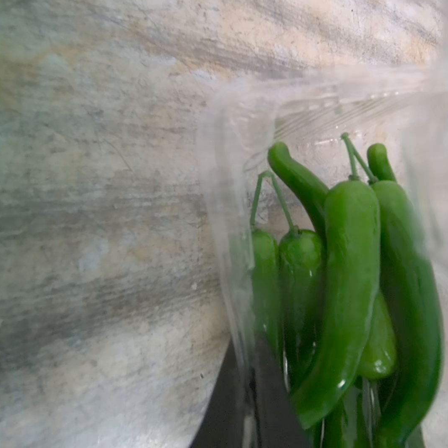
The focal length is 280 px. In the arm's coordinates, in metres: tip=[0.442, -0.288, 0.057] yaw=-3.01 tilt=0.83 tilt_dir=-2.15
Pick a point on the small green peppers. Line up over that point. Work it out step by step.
Small green peppers: at (348, 293)
Going straight down, the gripper lands at: (195, 316)
Offset right in the image: about 0.017 m
Offset up in the image: about 0.020 m
Image right, in the arm's axes = (cos(yaw), sin(yaw)) = (cos(-3.01), sin(-3.01)) = (-0.991, -0.131)
Image up, in the arm's axes = (-sin(yaw), cos(yaw)) = (0.131, -0.991)
Move = offset right * image right + offset up * image up = 0.017 * (-0.991, -0.131) + 0.020 * (0.131, -0.991) = (-0.014, -0.022) m
Target = tip + move = (0.442, -0.288) + (-0.014, -0.022) = (0.428, -0.310) m
Length of the move = sqrt((-0.014)^2 + (-0.022)^2) = 0.026 m
Lined up before moving (within 0.02 m)? 0.026 >= 0.02, so no
